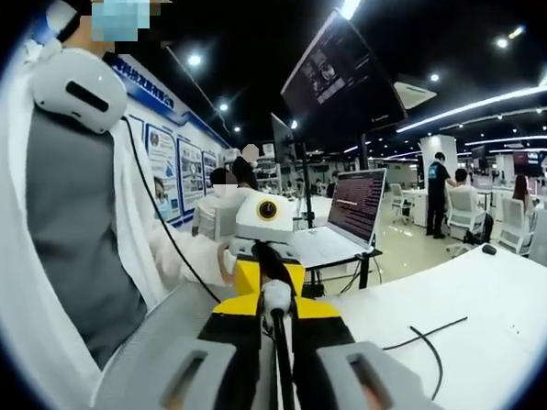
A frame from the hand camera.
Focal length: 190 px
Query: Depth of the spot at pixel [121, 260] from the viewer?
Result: Approx. 18.8cm
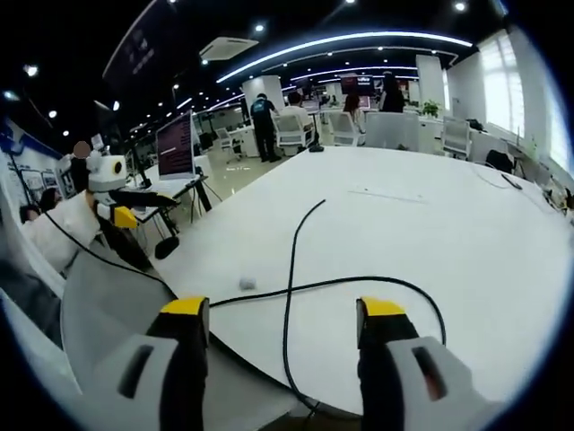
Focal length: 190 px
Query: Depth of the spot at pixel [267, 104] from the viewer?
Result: Approx. 308.8cm
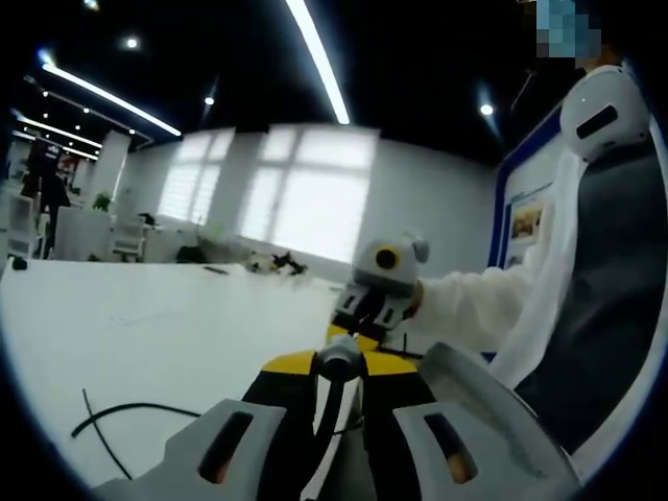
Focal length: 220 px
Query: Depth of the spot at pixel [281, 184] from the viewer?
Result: Approx. 255.9cm
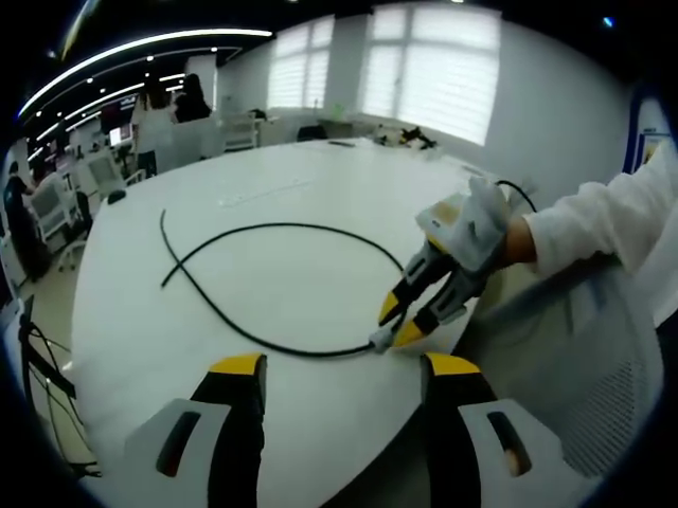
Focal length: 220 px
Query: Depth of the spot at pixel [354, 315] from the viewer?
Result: Approx. 30.4cm
